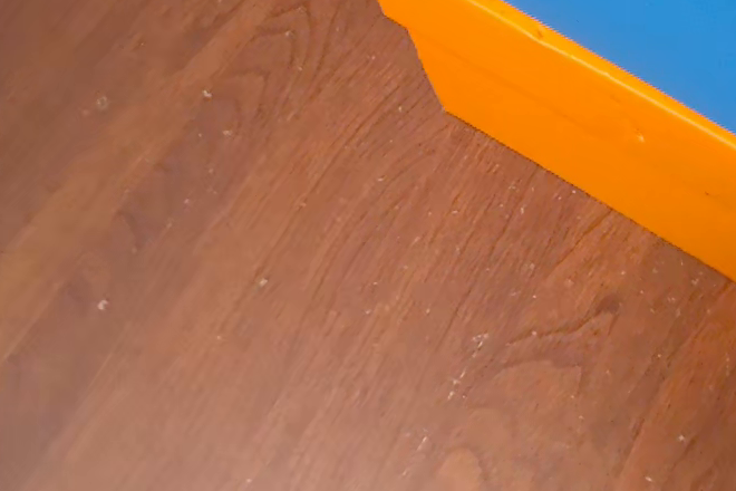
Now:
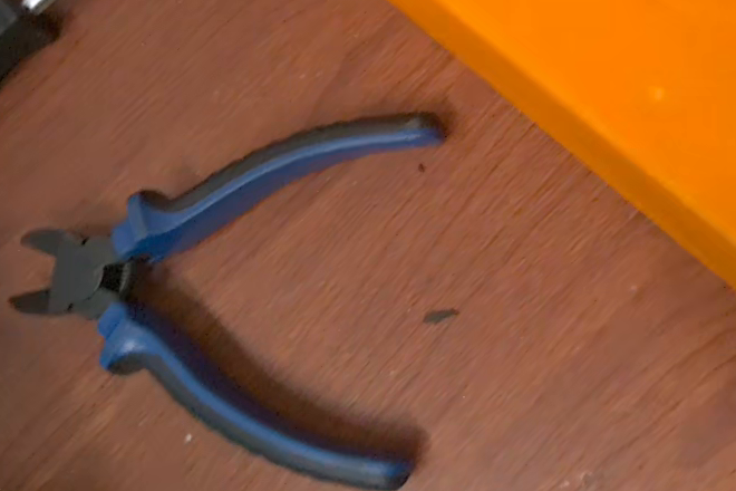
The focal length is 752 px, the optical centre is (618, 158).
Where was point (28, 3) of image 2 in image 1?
out of view
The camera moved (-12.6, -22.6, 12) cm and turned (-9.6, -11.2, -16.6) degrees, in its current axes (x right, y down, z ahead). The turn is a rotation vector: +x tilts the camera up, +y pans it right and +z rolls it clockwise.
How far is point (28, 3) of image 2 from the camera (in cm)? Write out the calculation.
Match in image 1: out of view, so can't triangulate
Estimated depth ≈ 28.1 cm
